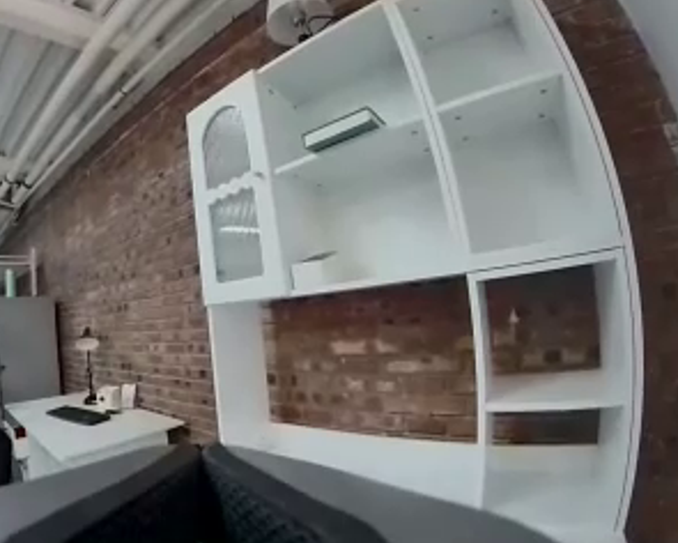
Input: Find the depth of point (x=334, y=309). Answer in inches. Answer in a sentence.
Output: Point (x=334, y=309) is at a depth of 45.6 inches.
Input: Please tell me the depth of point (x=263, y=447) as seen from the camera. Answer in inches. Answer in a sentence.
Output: From the lens, point (x=263, y=447) is about 43.5 inches away.
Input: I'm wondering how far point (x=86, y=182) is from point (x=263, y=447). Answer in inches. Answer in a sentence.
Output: From point (x=263, y=447) to point (x=86, y=182) it is 89.8 inches.
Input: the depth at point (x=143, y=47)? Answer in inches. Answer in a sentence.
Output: The distance between the lens and point (x=143, y=47) is 51.9 inches.
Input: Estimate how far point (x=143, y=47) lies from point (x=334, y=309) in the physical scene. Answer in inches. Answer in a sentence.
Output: The direct distance between point (x=334, y=309) and point (x=143, y=47) works out to 59.0 inches.
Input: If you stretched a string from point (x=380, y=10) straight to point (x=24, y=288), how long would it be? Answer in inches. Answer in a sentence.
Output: Point (x=380, y=10) and point (x=24, y=288) are 154.9 inches apart.
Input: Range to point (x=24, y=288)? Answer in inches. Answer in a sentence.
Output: From the viewpoint of this photo, point (x=24, y=288) is 103.3 inches away.
